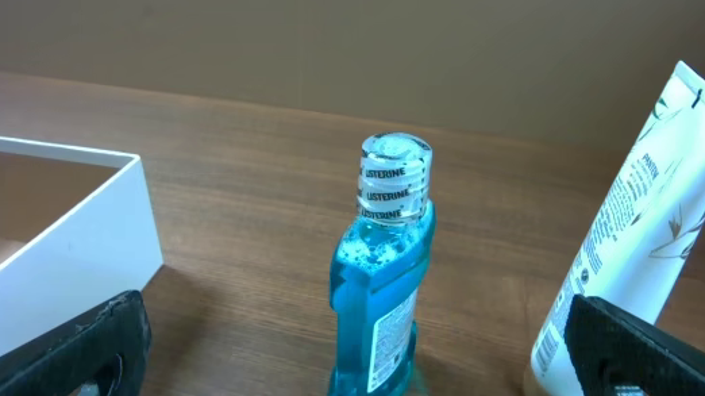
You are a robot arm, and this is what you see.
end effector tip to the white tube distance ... 14.9 centimeters
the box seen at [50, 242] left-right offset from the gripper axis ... 17.4 centimeters left
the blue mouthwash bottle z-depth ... 18.6 centimeters
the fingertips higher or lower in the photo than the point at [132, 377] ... higher
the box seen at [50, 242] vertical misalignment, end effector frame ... 7.1 centimeters down
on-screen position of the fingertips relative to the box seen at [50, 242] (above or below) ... below
